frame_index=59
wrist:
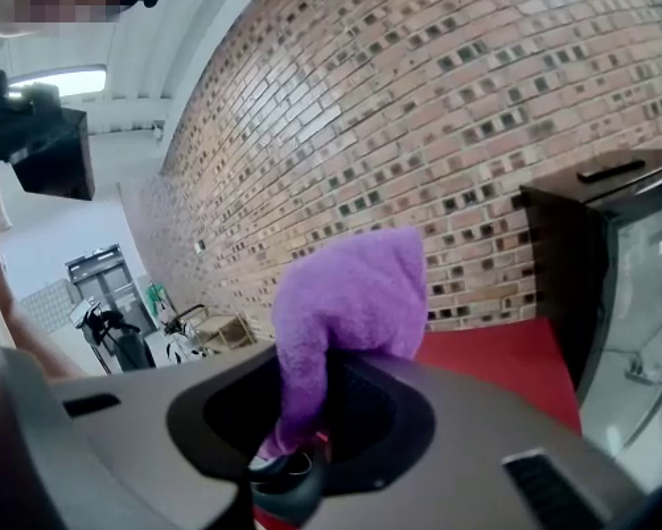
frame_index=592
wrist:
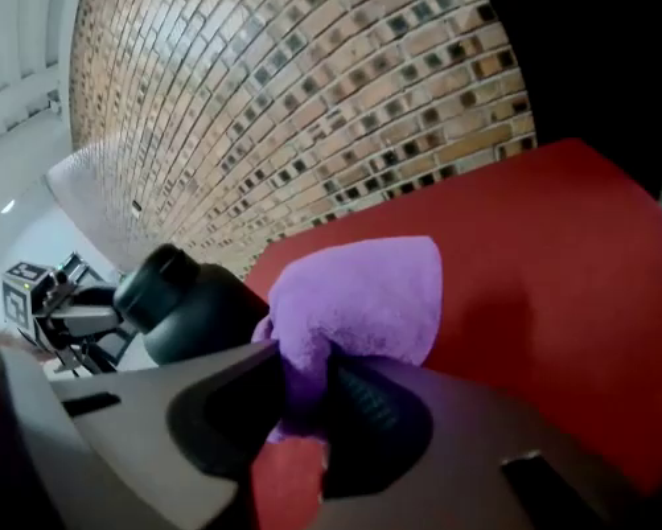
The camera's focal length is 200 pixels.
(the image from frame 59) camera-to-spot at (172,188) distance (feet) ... 5.3
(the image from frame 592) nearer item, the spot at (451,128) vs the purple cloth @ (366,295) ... purple cloth @ (366,295)
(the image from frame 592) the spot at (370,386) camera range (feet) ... 0.2
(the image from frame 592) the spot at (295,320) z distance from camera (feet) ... 0.3
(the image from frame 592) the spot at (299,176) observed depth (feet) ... 2.2
